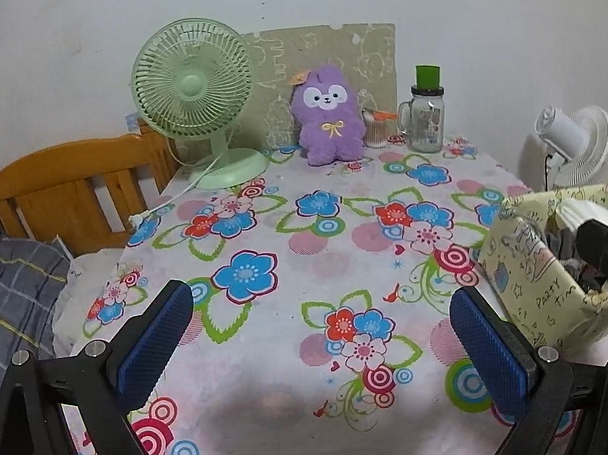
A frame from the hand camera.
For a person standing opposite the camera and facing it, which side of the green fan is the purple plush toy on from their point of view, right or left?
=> left
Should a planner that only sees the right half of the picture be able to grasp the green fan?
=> no
